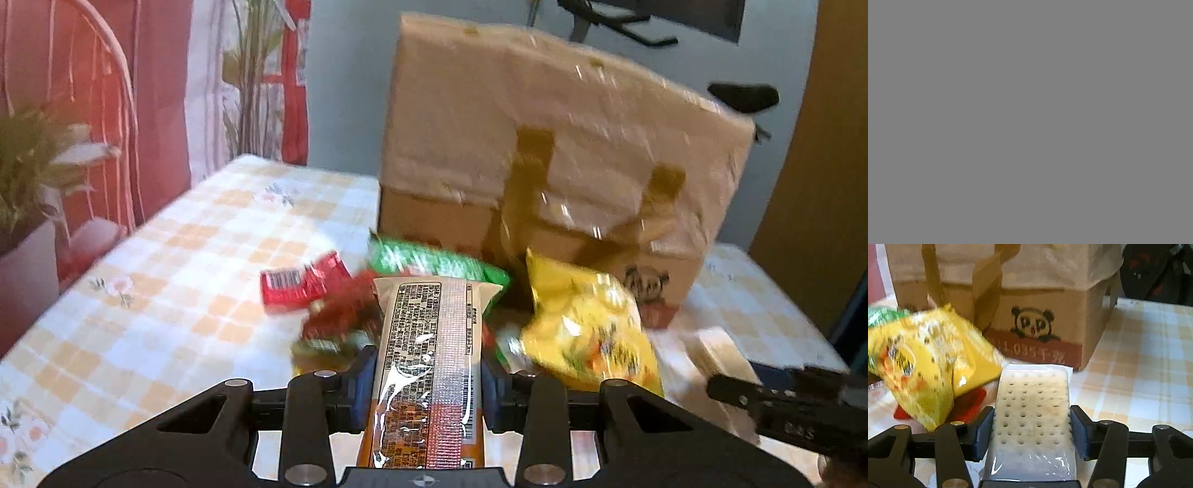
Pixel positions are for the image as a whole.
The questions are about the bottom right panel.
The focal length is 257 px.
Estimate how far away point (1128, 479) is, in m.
0.145
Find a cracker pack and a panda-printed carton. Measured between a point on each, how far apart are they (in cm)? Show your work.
Cracker pack: at (1033, 416), depth ≈ 12.9 cm
Panda-printed carton: at (1043, 330), depth ≈ 25.1 cm
Gap across the image ≈ 5.3 cm
Depth gap = 25.1 - 12.9 = 12.2 cm
Distance = √(gap across the image² + depth gap²) = √(5.3² + 12.2²) = 13.3 cm
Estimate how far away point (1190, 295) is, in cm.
102.7
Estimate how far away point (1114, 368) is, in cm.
25.9
